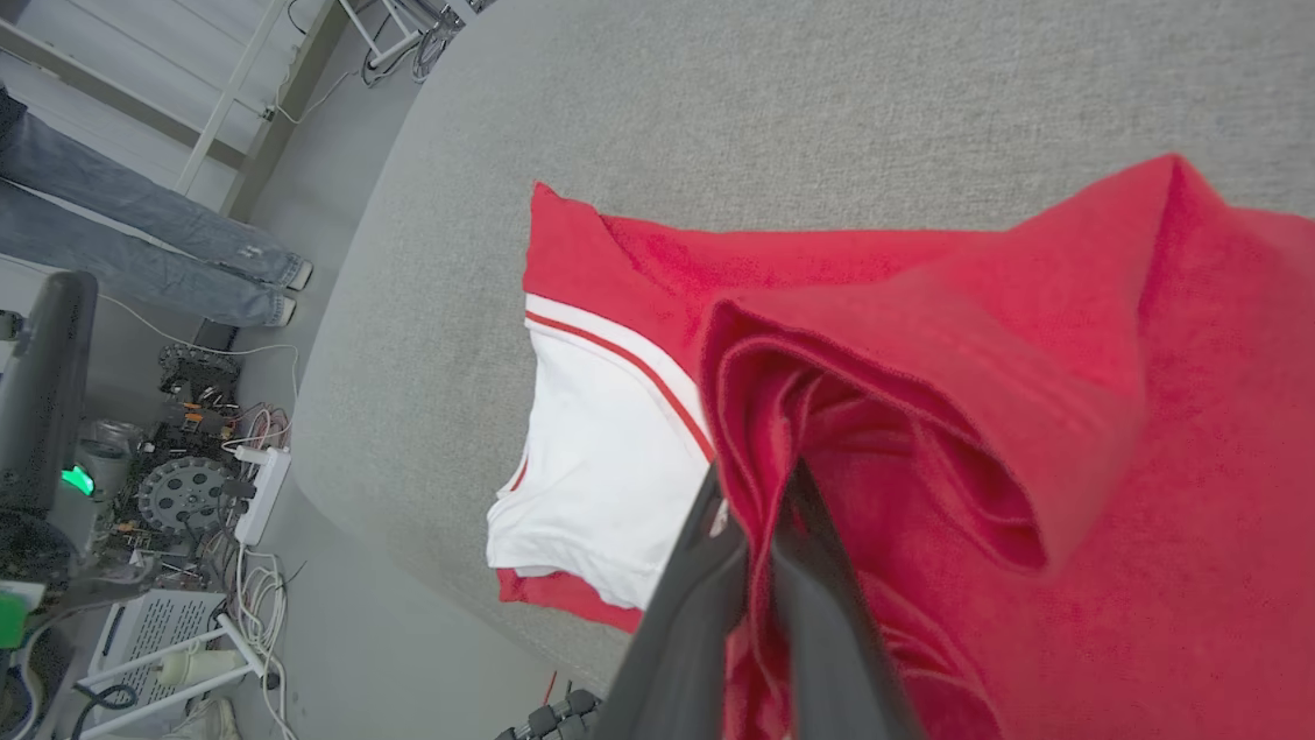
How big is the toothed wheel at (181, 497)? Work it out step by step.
True size ≈ 26.7 cm
Edges: (172, 534), (193, 456)
Apparent size = √((193 - 172)² + (534 - 456)²) = 81 px
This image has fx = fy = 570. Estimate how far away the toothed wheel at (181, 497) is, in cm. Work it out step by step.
Distance from the camera = focal length × true size / apparent size = 570 × 26.7 / 81 = 187.9 cm
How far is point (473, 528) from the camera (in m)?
0.317
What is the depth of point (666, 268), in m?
0.241
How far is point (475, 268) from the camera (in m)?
0.369
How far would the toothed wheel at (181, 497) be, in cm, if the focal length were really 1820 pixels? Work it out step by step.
Distance from the camera = focal length × true size / apparent size = 1820 × 26.7 / 81 = 599.9 cm
